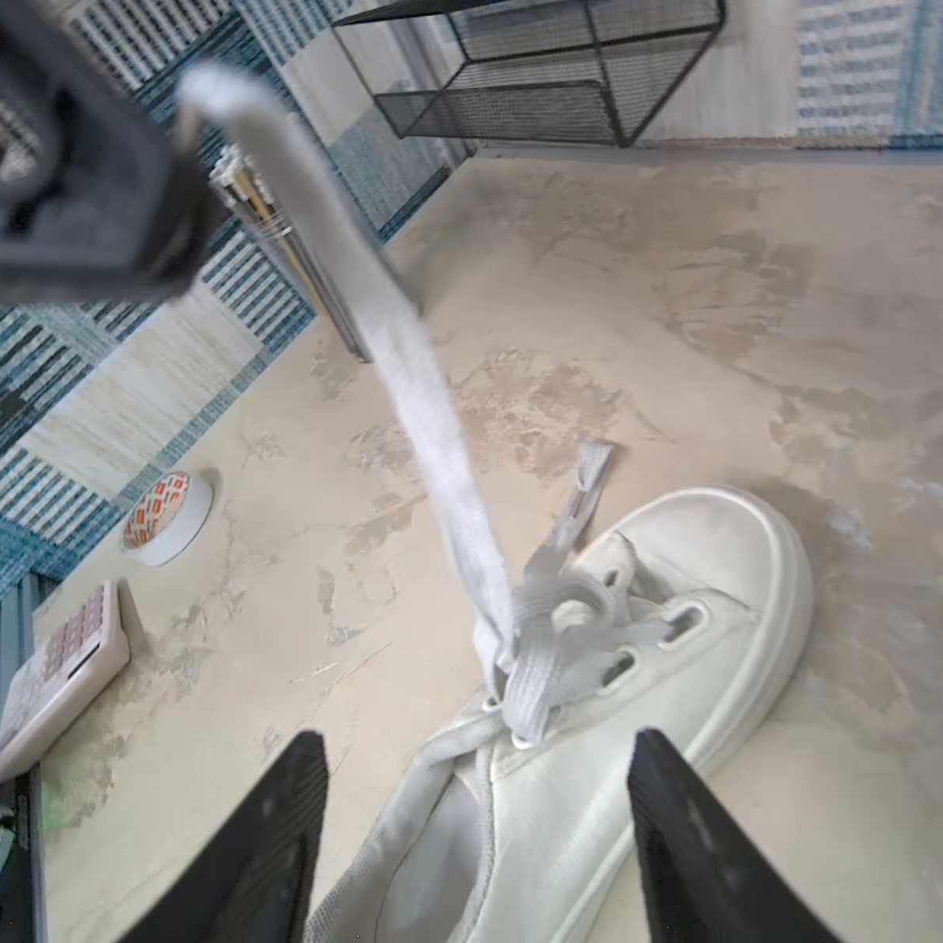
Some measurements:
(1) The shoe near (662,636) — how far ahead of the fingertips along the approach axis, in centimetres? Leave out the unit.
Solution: 9.3
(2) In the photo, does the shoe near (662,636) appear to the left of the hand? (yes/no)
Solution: no
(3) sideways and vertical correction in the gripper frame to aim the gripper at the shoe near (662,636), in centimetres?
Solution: 7.3 right, 6.0 down
